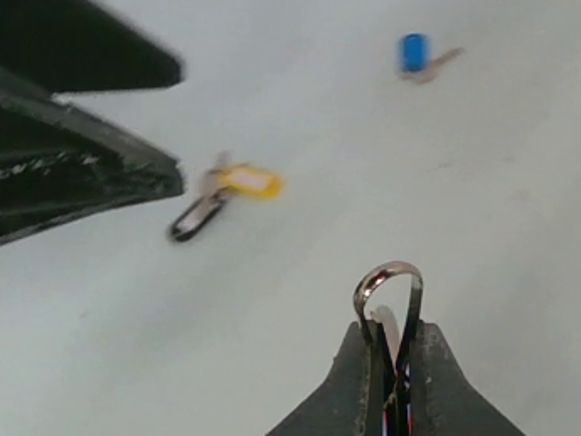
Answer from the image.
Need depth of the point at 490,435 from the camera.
Approximately 8.4 centimetres
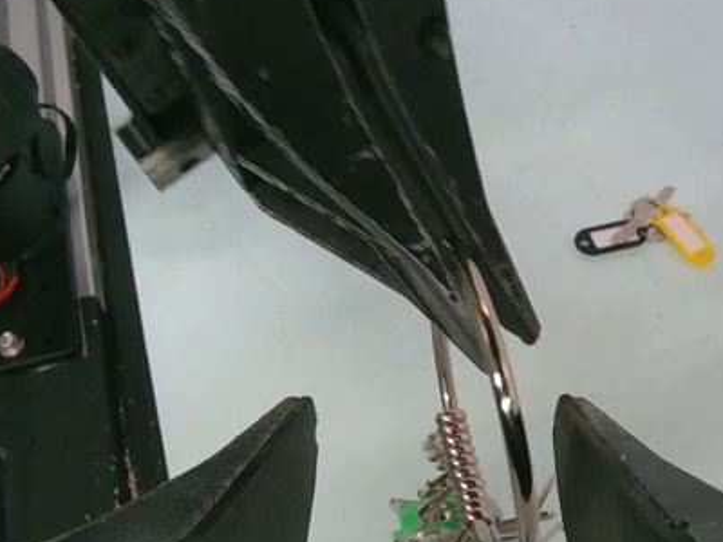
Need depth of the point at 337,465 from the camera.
Approximately 41.7 centimetres
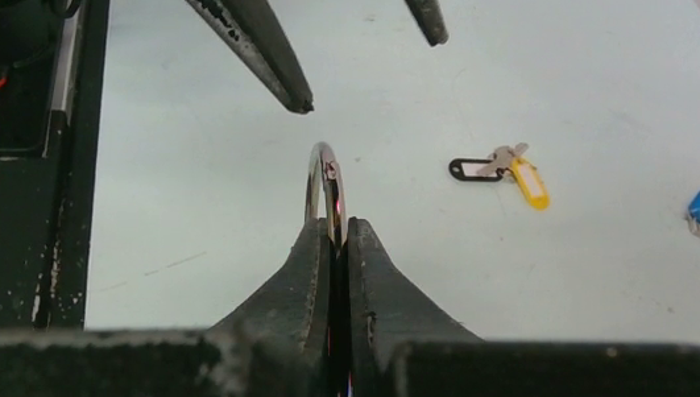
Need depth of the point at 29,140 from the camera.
Approximately 38.1 centimetres
